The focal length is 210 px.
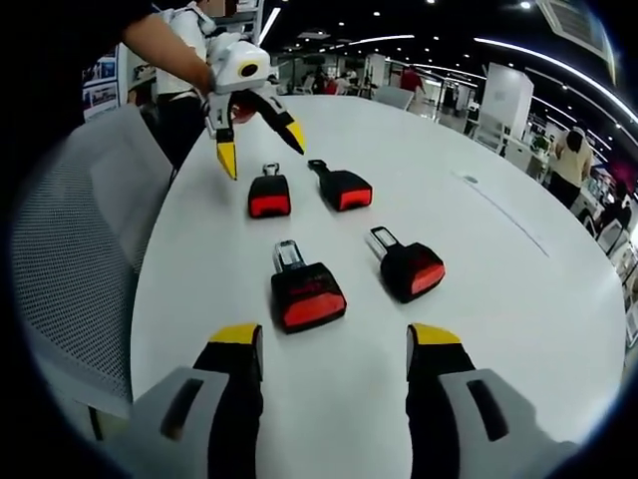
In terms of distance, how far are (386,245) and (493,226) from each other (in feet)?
0.845

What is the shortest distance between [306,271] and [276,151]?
0.377 metres

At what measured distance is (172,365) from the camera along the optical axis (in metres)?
0.113

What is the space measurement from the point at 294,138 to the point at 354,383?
0.887 ft

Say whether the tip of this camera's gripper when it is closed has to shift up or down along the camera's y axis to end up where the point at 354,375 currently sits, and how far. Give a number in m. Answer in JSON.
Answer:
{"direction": "down", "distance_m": 0.040}

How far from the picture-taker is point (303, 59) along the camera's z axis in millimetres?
3880

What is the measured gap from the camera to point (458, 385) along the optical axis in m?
0.047

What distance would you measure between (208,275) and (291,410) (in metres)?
0.147

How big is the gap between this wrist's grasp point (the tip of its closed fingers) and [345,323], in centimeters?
4.2

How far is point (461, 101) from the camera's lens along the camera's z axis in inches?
144.34

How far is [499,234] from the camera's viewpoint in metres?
0.281

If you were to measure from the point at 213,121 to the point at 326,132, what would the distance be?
0.416 meters

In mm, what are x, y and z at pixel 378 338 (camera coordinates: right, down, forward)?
(43, 82, 155)

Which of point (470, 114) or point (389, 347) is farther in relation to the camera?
point (470, 114)

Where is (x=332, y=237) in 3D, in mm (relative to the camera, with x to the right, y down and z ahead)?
(8, -1, 243)

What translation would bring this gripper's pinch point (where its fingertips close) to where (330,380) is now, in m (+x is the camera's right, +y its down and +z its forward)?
(0.000, 0.041, 0.002)

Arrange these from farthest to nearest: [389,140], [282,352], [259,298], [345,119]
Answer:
1. [345,119]
2. [389,140]
3. [259,298]
4. [282,352]

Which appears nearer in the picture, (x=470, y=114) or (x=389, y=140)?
(x=389, y=140)

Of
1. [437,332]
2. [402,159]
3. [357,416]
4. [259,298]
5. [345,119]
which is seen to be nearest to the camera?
[437,332]

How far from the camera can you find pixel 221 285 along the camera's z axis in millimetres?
180

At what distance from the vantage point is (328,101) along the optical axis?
41.45 inches

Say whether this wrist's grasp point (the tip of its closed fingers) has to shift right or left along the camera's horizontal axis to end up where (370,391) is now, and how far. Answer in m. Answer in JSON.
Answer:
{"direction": "right", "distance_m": 0.029}

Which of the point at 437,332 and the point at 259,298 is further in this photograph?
the point at 259,298

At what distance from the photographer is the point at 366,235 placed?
0.821 feet

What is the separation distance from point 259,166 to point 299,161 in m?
0.081

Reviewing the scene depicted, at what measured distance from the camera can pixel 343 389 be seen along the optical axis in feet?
0.401

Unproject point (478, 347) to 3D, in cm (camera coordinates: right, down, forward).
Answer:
(14.6, 10.5, 14.1)
